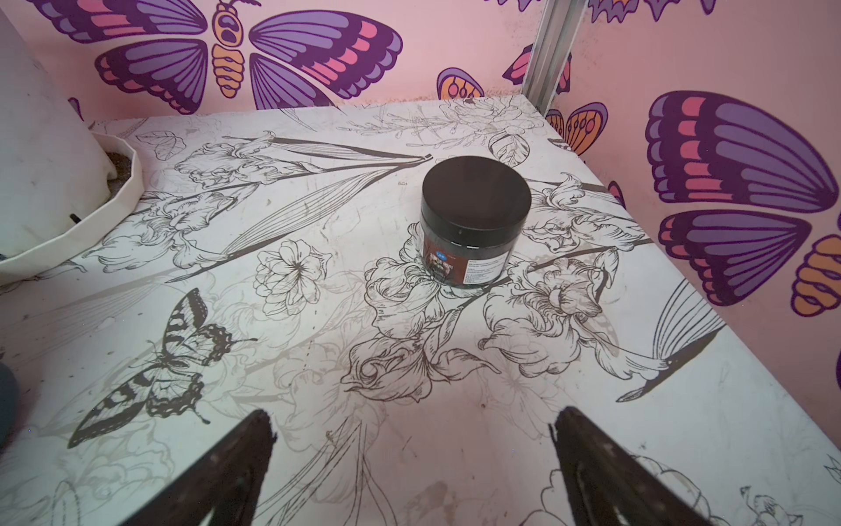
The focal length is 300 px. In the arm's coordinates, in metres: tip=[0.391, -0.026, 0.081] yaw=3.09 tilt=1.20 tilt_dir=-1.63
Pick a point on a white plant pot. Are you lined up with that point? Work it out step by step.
White plant pot: at (80, 238)
Spot straight below the gripper: (411, 470)
Offset right in the image ~ -0.242 m
Offset up in the image ~ 0.126 m
Image right, in the arm's axes = (cos(yaw), sin(yaw)) = (cos(3.09), sin(3.09)) = (-0.999, 0.052)
Image up, in the arm's axes = (-sin(yaw), cos(yaw)) = (-0.052, -0.999)
Move = offset right * image right + offset up * image up = -0.242 * (-0.999, 0.052) + 0.126 * (-0.052, -0.999) = (0.235, -0.138) m
Goal = tip + move = (0.391, -0.026) + (0.235, -0.138) = (0.626, -0.164) m
Distance to move = sqrt(0.235**2 + (-0.138)**2) = 0.273 m
Lined up (within 0.02 m)? 0.273 >= 0.02, so no
